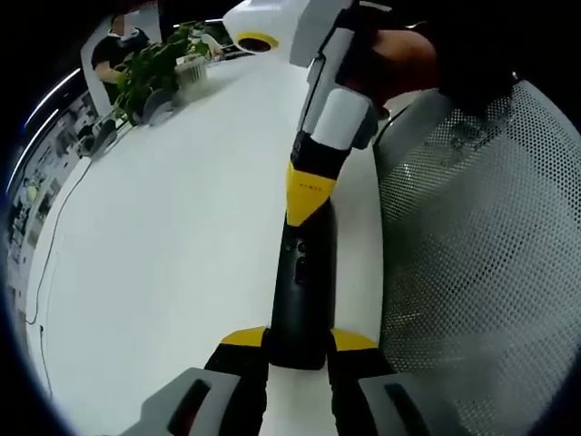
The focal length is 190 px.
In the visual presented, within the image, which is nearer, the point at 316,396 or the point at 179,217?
the point at 316,396

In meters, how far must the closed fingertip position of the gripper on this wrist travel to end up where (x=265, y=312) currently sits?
0.024

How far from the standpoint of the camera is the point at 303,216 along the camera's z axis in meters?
0.131

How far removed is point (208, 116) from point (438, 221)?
0.394 meters

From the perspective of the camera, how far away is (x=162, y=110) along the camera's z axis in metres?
0.312

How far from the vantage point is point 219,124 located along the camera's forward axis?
0.868 ft

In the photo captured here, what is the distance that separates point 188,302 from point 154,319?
42mm

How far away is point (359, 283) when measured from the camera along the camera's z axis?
0.138 meters

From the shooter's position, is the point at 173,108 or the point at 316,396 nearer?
the point at 316,396

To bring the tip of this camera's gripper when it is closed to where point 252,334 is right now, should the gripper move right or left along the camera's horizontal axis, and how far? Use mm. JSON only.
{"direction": "left", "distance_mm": 23}

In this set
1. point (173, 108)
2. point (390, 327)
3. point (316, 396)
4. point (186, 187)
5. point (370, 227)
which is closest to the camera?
point (316, 396)

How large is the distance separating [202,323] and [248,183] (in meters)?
0.141

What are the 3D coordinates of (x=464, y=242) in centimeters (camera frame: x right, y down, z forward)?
(10.4, 0.6, 8.8)

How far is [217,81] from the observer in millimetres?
458

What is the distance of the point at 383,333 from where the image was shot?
0.119m

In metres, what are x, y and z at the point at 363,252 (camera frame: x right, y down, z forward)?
(0.052, 0.016, 0.151)

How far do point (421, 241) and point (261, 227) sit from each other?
13.1cm

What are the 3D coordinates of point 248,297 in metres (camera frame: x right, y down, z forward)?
(-0.038, 0.048, 0.133)

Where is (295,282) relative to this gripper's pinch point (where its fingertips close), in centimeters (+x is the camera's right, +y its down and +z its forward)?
(0.0, -1.8, -0.1)

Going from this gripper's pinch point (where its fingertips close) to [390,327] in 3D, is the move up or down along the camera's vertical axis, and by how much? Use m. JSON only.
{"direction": "down", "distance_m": 0.020}

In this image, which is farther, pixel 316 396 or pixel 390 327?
pixel 390 327

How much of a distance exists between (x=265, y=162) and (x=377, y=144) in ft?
0.484

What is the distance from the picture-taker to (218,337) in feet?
0.384

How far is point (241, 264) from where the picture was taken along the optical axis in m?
0.146

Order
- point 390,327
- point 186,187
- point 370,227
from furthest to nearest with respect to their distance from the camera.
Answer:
1. point 186,187
2. point 370,227
3. point 390,327

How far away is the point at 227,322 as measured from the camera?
0.123 metres

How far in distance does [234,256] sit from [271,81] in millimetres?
495
